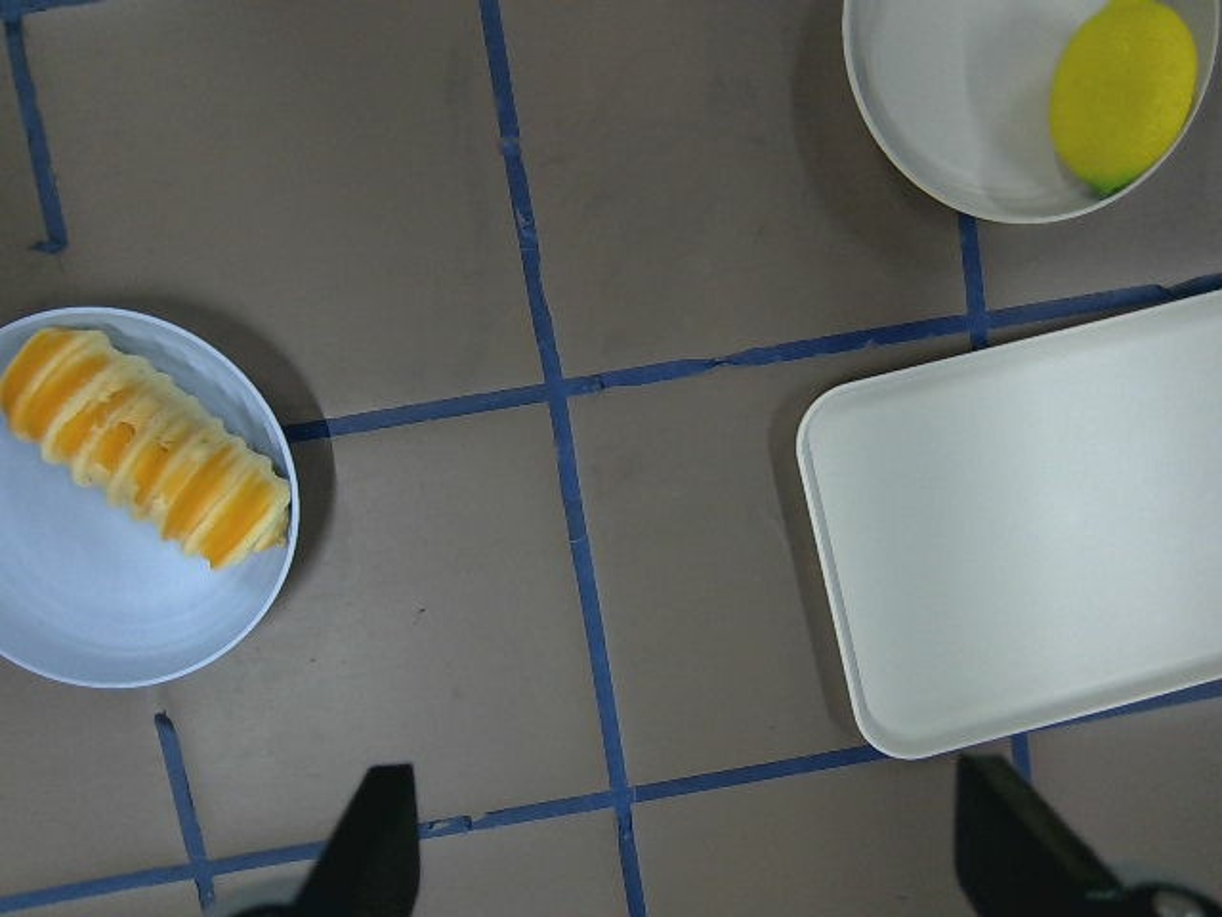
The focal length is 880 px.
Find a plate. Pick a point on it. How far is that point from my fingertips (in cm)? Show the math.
Where the fingertips would meet: pixel (682, 784), depth ≈ 16.0 cm
Plate: pixel (1016, 497), depth ≈ 50.6 cm
Ahead = object depth − fingertip depth = 50.6 − 16.0 = 34.6 cm
Right of the fingertips ≈ 21.5 cm
Down from the fingertips ≈ -3.4 cm
Distance = √(ahead² + right² + down²) = √(34.6² + 21.5² + (-3.4)²) = 40.9 cm
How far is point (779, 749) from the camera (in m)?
0.518
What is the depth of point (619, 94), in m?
0.469
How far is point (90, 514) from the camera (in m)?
0.479
